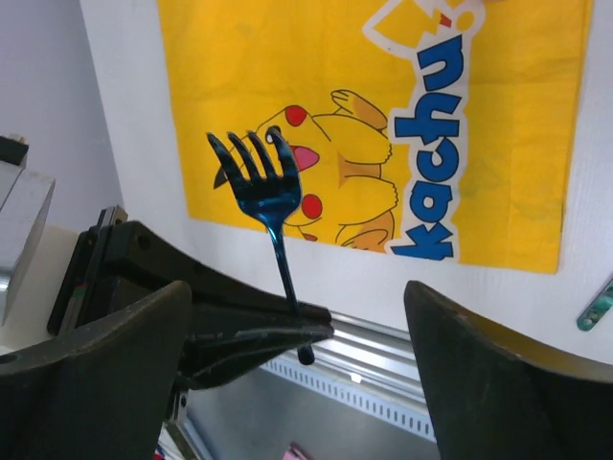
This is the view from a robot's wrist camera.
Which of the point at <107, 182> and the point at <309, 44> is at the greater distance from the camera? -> point at <107, 182>
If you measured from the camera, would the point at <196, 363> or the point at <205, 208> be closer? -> point at <196, 363>
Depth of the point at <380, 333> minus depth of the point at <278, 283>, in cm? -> -8.7
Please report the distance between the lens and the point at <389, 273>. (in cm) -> 47.0
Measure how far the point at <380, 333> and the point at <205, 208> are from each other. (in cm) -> 35.1
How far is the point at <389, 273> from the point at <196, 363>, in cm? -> 31.9
